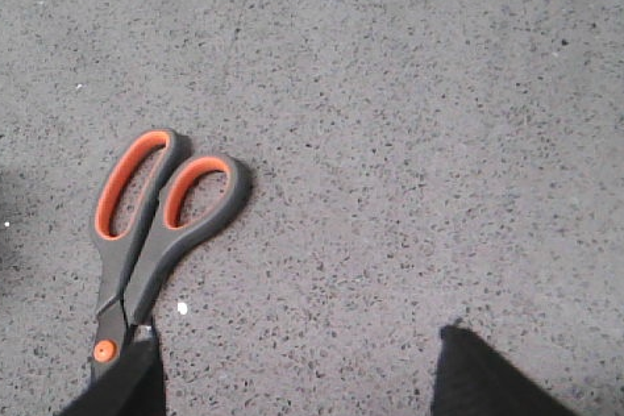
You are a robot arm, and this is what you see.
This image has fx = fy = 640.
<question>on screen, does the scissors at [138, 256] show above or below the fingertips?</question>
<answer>Above.</answer>
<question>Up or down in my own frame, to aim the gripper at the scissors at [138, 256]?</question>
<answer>Down.</answer>
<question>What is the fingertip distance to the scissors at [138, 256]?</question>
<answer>21.2 cm.</answer>
